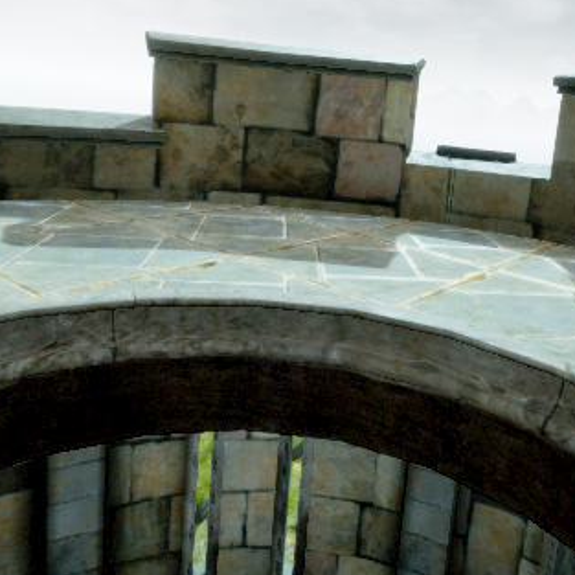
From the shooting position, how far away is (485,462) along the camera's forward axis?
265 centimetres

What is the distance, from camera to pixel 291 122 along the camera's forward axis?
537 cm

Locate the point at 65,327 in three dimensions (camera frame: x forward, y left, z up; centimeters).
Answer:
(282, 96, -15)

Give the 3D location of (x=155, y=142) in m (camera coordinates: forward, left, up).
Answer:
(5.31, 1.16, 1.33)

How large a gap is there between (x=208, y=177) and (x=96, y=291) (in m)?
2.58

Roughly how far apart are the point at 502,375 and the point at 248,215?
10.1ft

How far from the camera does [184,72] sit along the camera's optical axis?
517cm

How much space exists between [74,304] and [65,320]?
79 millimetres

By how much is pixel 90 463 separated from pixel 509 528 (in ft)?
13.0

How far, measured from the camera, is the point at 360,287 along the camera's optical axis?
343 cm

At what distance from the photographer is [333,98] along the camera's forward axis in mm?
5237

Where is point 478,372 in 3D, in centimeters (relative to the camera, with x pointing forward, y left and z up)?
(262, -86, -36)

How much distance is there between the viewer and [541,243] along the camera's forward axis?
4826 mm

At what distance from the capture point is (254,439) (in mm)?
6438

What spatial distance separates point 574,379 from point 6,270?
288 cm

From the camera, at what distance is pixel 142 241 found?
4.13 metres

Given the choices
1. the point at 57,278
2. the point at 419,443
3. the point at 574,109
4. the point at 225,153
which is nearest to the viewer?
the point at 419,443

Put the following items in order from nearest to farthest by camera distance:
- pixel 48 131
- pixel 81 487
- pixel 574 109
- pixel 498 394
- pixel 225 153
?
pixel 498 394
pixel 574 109
pixel 48 131
pixel 225 153
pixel 81 487

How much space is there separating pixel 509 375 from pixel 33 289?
232cm

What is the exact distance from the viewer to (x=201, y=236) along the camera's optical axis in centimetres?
437

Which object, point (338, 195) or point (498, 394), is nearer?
point (498, 394)

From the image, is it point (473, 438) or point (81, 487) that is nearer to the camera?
point (473, 438)
